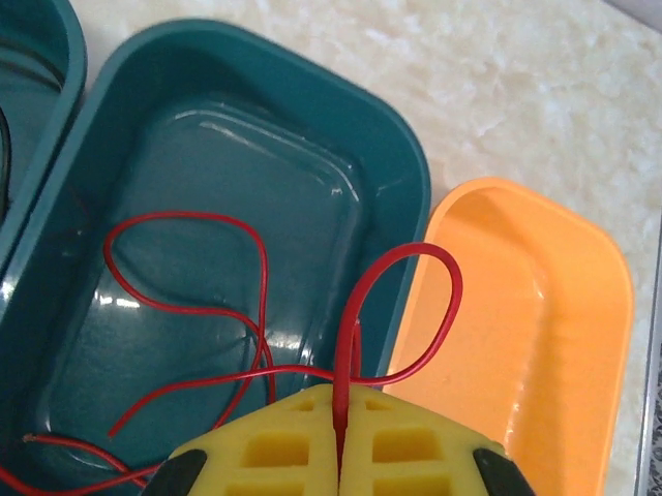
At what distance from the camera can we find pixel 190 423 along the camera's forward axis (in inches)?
8.94

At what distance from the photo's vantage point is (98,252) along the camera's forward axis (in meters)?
0.214

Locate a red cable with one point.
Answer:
(343, 352)

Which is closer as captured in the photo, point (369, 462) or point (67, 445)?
point (369, 462)

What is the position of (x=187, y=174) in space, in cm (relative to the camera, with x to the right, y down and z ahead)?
(-8.3, -4.5, 23.5)

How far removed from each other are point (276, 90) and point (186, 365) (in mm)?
160

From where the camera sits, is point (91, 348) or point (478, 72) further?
point (478, 72)

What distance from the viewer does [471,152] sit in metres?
0.308

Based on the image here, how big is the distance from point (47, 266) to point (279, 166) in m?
0.135

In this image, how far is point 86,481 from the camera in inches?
8.07

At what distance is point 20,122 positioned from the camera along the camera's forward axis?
0.207m

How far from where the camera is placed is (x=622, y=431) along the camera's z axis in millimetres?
342

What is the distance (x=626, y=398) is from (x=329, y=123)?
34.3 centimetres

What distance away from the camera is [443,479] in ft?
0.189

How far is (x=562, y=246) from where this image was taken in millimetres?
279

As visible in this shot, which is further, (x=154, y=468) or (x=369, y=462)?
(x=154, y=468)

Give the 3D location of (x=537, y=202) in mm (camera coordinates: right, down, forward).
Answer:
(123, -30, 242)

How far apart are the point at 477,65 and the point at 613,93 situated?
15.2 centimetres
